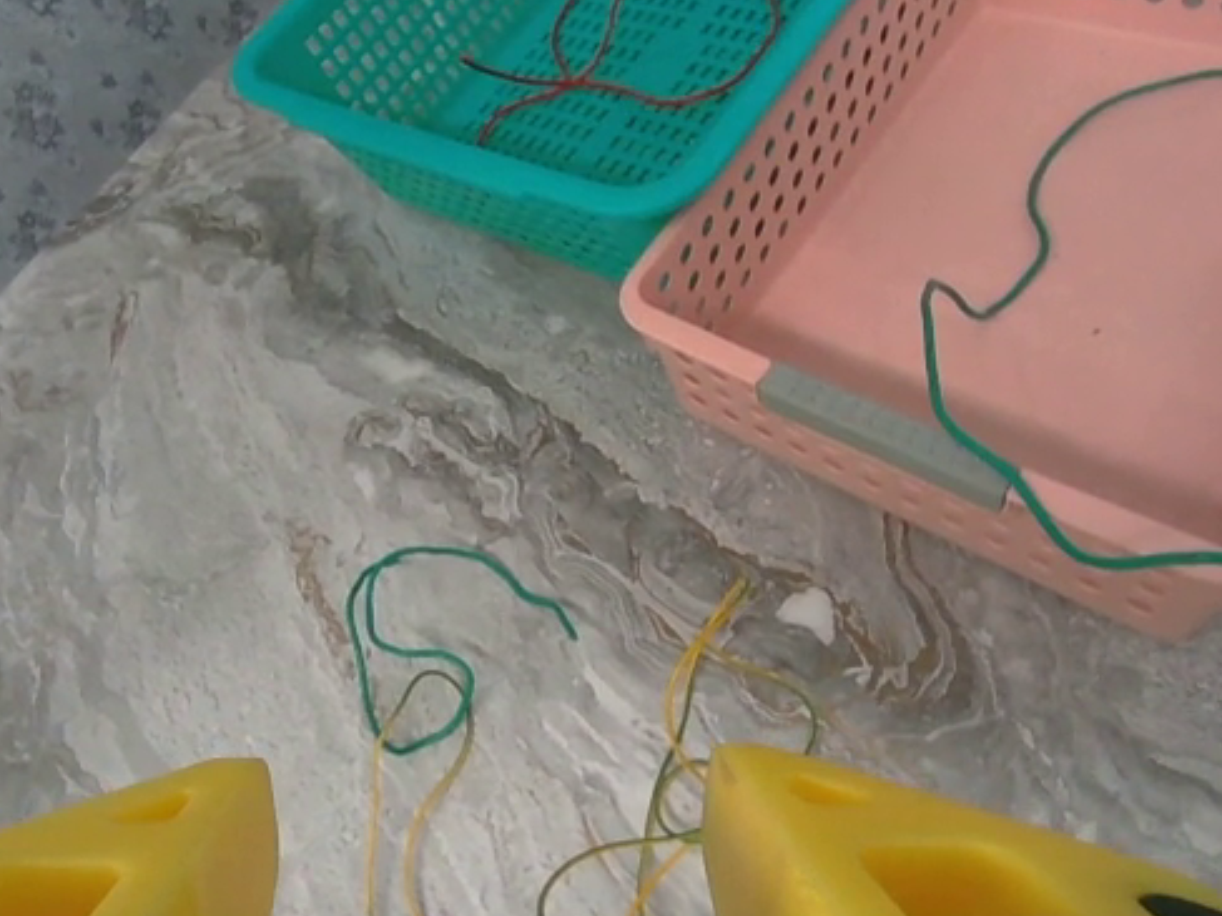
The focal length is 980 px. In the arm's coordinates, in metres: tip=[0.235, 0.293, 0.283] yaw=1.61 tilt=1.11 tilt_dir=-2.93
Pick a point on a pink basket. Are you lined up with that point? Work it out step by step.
Pink basket: pixel (851, 427)
Going straight down, the gripper lands: below the picture
Error right in the picture ~ 0.061 m
Error up in the picture ~ 0.149 m
Picture right, in the arm's axes = (cos(yaw), sin(yaw)) = (cos(1.61), sin(1.61)) = (-0.039, 0.999)
Picture up, in the arm's axes = (-sin(yaw), cos(yaw)) = (-0.999, -0.039)
Move = error right * picture right + error up * picture up = 0.061 * (-0.039, 0.999) + 0.149 * (-0.999, -0.039) = (-0.151, 0.055) m
Target = tip + move = (0.235, 0.293) + (-0.151, 0.055) = (0.084, 0.348) m
Distance to move = sqrt((-0.151)**2 + 0.055**2) = 0.161 m
Lined up (within 0.02 m)? 0.161 >= 0.02, so no
